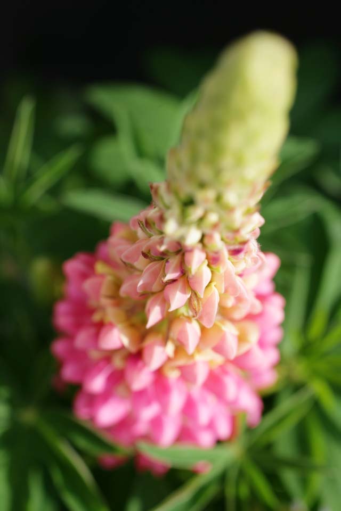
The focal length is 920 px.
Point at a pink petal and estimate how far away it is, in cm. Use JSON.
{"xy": [209, 306], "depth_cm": 25.9}
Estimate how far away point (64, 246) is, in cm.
38.1
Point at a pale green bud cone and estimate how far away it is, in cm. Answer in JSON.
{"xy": [232, 138], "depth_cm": 21.9}
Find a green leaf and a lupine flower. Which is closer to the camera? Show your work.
Green leaf: at (189, 454), depth ≈ 32.0 cm
Lupine flower: at (186, 275), depth ≈ 25.6 cm
Compare the depths: 25.6 < 32.0
Closer to the camera: lupine flower
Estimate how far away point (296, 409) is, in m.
0.34
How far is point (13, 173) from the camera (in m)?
0.35
